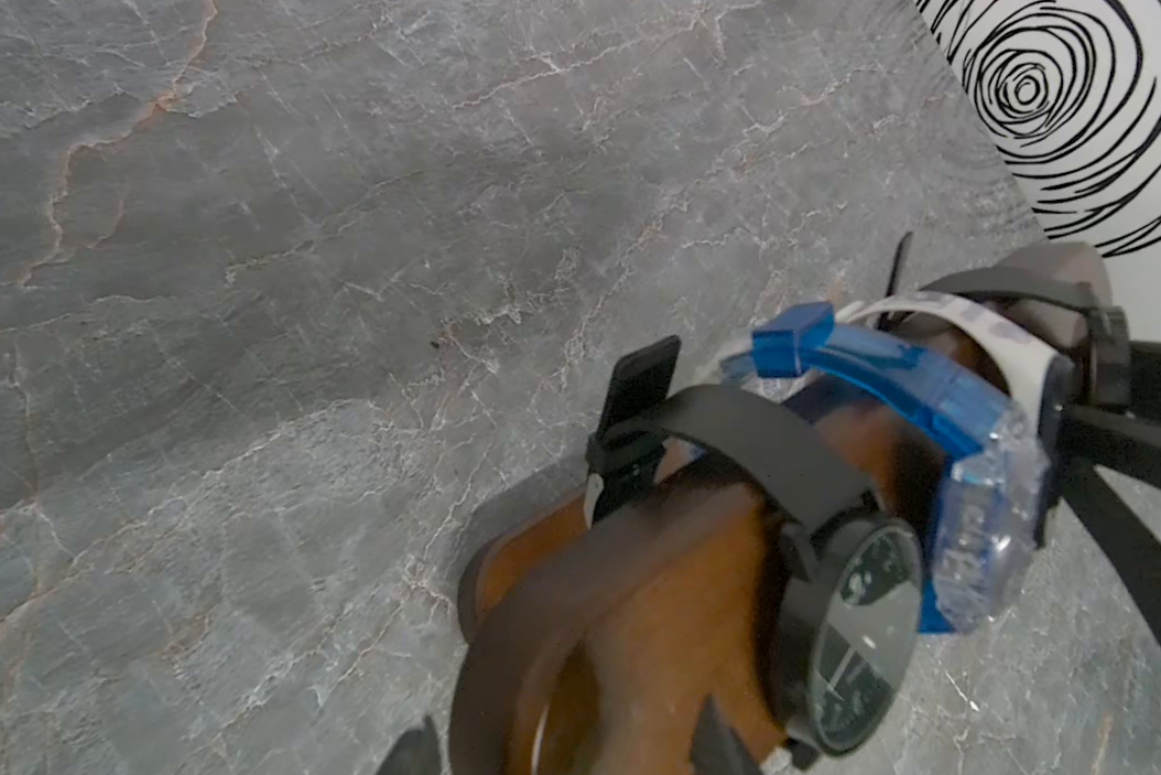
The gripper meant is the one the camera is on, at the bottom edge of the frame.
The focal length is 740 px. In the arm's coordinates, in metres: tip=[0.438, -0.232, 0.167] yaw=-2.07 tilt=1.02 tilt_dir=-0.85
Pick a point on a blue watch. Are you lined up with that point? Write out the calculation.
Blue watch: pixel (982, 516)
Where the gripper would land if lowered vertically: (544, 756)
Gap right in the picture ≈ 0.091 m
Gap up in the picture ≈ 0.038 m
Picture right, in the arm's axes = (cos(yaw), sin(yaw)) = (cos(-2.07), sin(-2.07)) = (-0.479, -0.878)
Picture up, in the arm's axes = (-sin(yaw), cos(yaw)) = (0.878, -0.479)
Move = gap right * picture right + gap up * picture up = 0.091 * (-0.479, -0.878) + 0.038 * (0.878, -0.479) = (-0.010, -0.098) m
Target = tip + move = (0.438, -0.232) + (-0.010, -0.098) = (0.428, -0.330) m
Length of the move = sqrt((-0.010)^2 + (-0.098)^2) = 0.099 m
Lined up (within 0.02 m)? 0.099 >= 0.02, so no
